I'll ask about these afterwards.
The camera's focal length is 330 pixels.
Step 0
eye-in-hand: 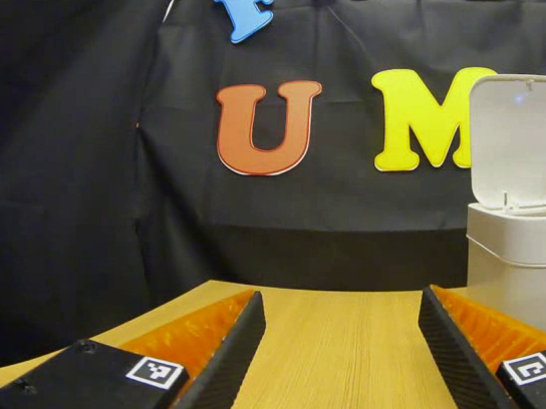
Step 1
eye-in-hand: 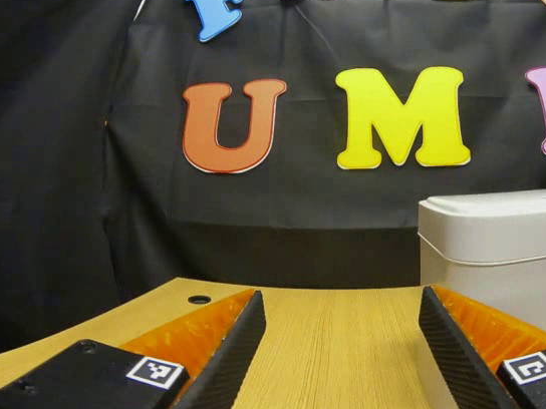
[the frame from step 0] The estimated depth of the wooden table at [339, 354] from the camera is forty-five centimetres.
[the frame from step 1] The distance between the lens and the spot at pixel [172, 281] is seventy-seven centimetres.
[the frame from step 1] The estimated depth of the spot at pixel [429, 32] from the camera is sixty-eight centimetres.
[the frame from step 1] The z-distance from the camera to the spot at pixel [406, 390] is thirty-three centimetres.
